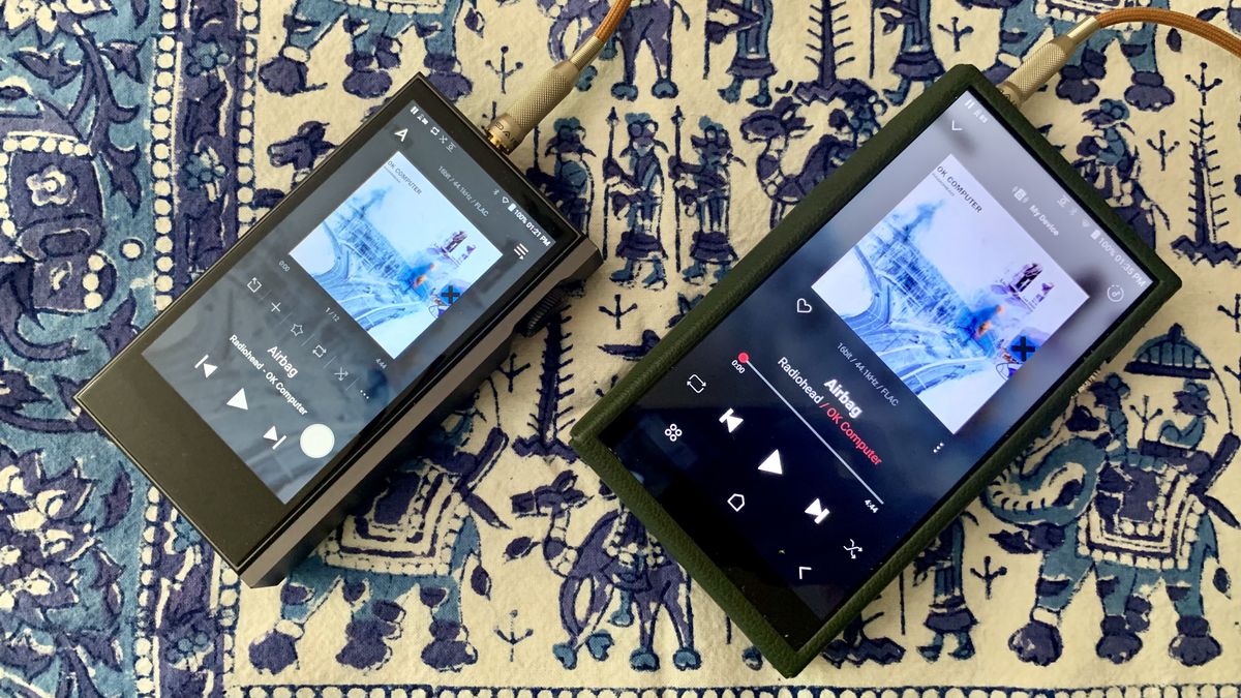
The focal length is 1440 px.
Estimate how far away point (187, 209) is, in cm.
37.4
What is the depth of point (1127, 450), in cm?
37.1
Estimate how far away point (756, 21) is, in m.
0.380
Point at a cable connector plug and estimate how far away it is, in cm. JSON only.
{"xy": [541, 98], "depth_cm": 36.1}
